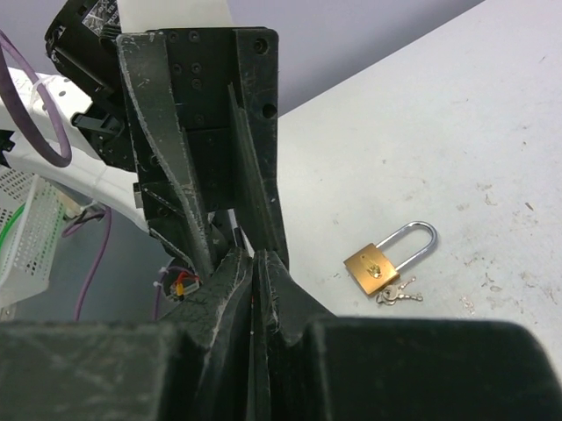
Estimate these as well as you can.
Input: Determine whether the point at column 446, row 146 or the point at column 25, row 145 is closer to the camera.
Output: point at column 25, row 145
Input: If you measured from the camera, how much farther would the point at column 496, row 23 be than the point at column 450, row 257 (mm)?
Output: 190
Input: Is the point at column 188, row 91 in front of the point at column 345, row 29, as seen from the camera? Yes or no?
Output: yes
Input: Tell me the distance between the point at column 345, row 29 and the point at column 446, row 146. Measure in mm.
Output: 302
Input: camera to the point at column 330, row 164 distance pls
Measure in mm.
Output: 619
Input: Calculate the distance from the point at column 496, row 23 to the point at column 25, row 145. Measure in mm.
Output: 734
